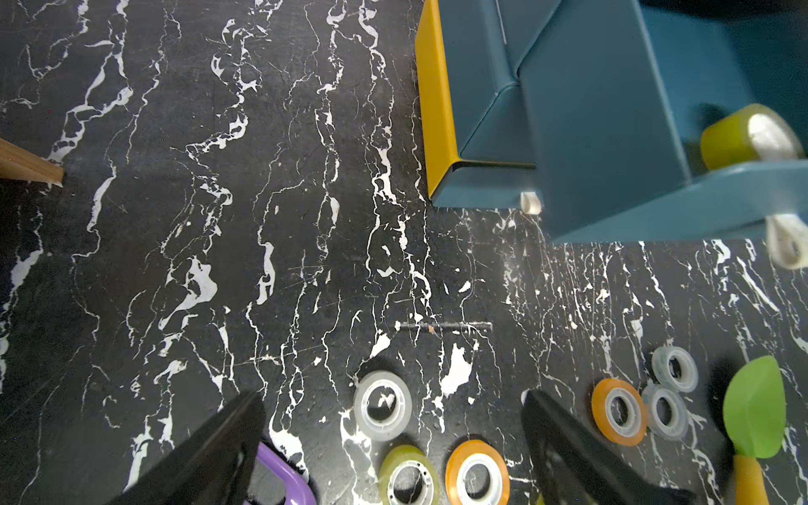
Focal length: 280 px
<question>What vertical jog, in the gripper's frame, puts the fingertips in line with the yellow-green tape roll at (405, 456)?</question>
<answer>14.5 cm down.</answer>
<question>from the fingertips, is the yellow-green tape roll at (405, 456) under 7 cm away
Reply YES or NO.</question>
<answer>NO.</answer>
